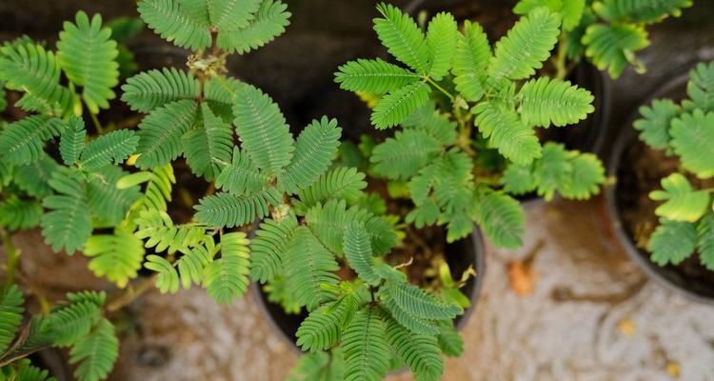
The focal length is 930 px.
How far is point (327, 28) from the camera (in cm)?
57.8
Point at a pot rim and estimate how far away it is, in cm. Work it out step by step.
Pixel: (458, 326)
Edge pixels: (267, 320), (485, 274)
Apparent size = √((485 − 267)² + (320 − 274)²) = 223 px
Actual size ≈ 12.0 cm
Distance = focal length × actual size / apparent size = 930 × 12.0 / 223 = 50.0 cm
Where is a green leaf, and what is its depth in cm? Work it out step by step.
Pixel: (89, 59)
Edge pixels: (77, 12), (103, 108)
Apparent size = √((103 − 77)² + (108 − 12)²) = 99 px
Actual size ≈ 4.6 cm
Distance = focal length × actual size / apparent size = 930 × 4.6 / 99 = 43.2 cm
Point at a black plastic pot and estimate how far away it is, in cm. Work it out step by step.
Pixel: (454, 261)
Edge pixels: (267, 320), (485, 263)
Apparent size = √((485 − 267)² + (320 − 263)²) = 225 px
Actual size ≈ 12.2 cm
Distance = focal length × actual size / apparent size = 930 × 12.2 / 225 = 50.4 cm
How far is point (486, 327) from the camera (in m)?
0.57
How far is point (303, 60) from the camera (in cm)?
57.7
